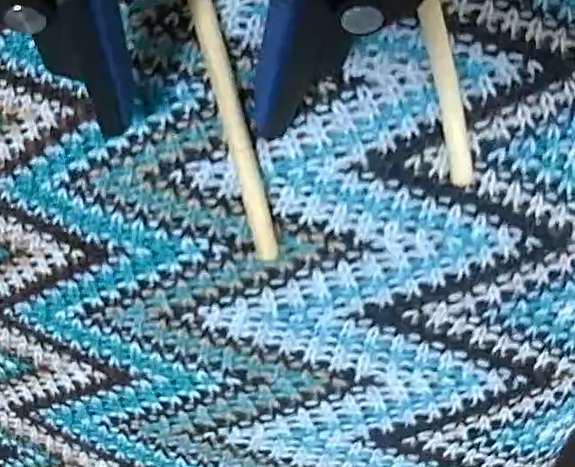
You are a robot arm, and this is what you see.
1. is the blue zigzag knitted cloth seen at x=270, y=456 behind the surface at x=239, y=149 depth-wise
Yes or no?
Yes.
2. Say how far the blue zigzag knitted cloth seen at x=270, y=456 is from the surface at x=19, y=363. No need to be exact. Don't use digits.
Nine centimetres.
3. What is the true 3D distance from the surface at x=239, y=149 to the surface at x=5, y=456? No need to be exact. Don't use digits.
Fifteen centimetres.
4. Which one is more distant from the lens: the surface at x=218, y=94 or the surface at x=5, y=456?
The surface at x=5, y=456.
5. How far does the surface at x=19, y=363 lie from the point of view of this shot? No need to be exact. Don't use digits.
Sixteen centimetres.
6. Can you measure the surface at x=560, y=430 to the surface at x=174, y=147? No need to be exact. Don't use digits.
Fourteen centimetres.
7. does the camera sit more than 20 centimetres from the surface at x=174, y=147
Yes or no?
No.
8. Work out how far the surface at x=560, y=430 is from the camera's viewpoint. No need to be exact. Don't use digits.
Fourteen centimetres.
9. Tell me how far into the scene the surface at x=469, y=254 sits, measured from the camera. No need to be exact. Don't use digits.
Thirteen centimetres.
